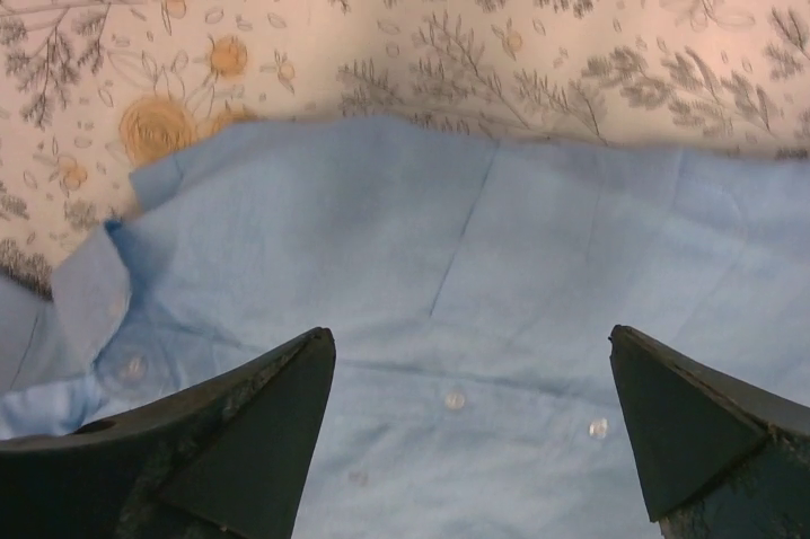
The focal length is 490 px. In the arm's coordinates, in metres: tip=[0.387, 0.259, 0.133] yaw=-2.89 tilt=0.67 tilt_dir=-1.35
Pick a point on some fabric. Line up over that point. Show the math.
Fabric: pixel (467, 248)
Spot straight below the gripper: (468, 263)
Error right in the image ≈ 0.000 m
Error up in the image ≈ 0.008 m
Image right, in the arm's axes = (cos(yaw), sin(yaw)) = (cos(-2.89), sin(-2.89)) = (-0.969, -0.249)
Image up, in the arm's axes = (-sin(yaw), cos(yaw)) = (0.249, -0.969)
Move = error right * image right + error up * image up = 0.000 * (-0.969, -0.249) + 0.008 * (0.249, -0.969) = (0.002, -0.008) m
New position = tip + move = (0.387, 0.259) + (0.002, -0.008) = (0.389, 0.251) m
Length of the move = sqrt(0.002^2 + (-0.008)^2) = 0.008 m
Lined up to begin with (within 0.02 m)? 0.008 < 0.02, so yes
